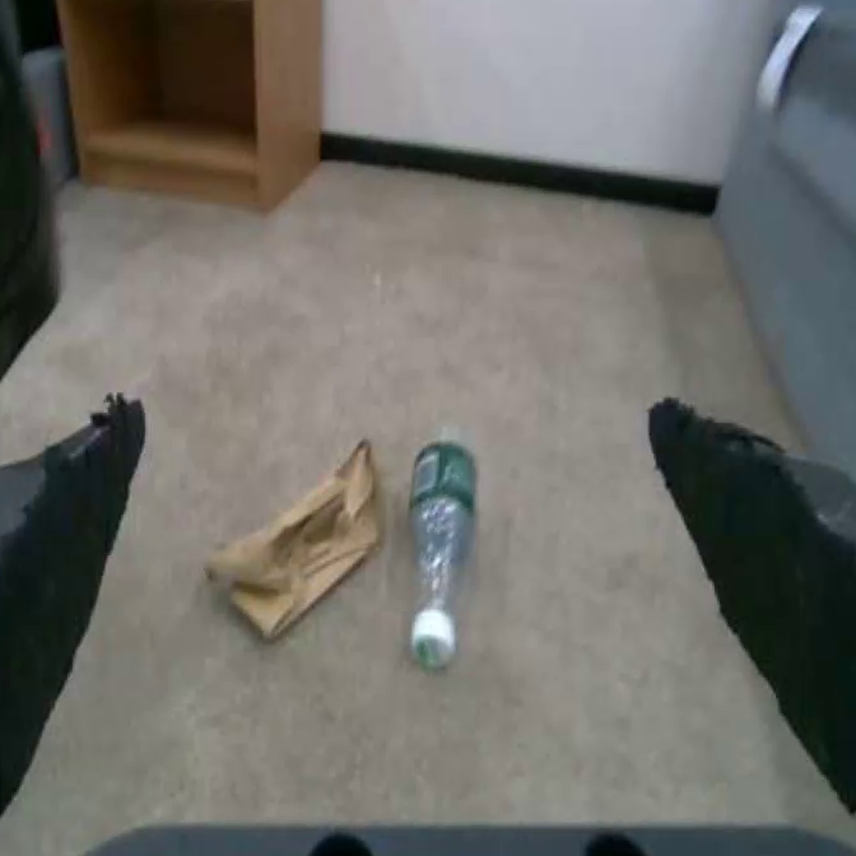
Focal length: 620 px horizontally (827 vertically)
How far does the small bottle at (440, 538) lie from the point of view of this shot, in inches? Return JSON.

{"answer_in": 19.8}

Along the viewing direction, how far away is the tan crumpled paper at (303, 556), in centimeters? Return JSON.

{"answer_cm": 50.0}

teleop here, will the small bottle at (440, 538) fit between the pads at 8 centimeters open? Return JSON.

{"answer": true}

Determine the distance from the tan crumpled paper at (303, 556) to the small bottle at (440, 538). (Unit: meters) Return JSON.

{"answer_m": 0.111}

